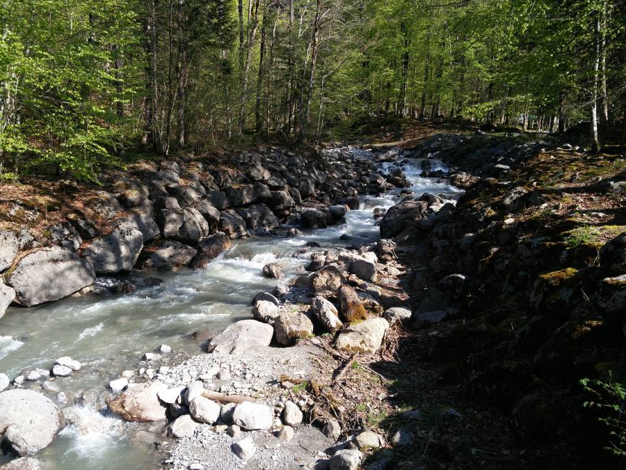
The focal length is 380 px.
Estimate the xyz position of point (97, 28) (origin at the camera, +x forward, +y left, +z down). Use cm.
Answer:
(1102, 630, -603)

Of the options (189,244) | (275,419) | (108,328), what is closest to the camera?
(275,419)

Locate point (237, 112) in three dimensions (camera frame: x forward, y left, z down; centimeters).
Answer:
(1964, 393, -636)

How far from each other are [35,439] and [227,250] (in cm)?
857

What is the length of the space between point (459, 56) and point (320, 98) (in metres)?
17.0

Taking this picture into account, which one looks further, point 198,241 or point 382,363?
point 198,241

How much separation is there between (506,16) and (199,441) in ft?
31.3

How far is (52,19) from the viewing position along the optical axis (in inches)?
414

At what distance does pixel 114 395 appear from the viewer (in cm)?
558

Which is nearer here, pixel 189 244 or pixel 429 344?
pixel 429 344

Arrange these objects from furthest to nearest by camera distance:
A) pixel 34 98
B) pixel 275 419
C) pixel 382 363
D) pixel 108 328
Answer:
1. pixel 34 98
2. pixel 108 328
3. pixel 382 363
4. pixel 275 419

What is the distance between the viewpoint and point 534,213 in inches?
338

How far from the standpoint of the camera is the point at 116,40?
1110 centimetres

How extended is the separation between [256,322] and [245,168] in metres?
11.2

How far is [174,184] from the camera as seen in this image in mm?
13874

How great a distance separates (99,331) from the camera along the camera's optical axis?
765 centimetres

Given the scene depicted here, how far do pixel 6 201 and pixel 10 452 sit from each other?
7139mm

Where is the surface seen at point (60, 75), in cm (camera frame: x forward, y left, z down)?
(933, 623, -393)

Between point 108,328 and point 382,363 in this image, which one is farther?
point 108,328

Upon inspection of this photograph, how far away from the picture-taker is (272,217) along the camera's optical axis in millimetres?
16078

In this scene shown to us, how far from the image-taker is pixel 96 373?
6164 mm

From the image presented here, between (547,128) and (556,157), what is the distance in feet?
95.9

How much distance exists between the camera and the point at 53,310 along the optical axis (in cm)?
833
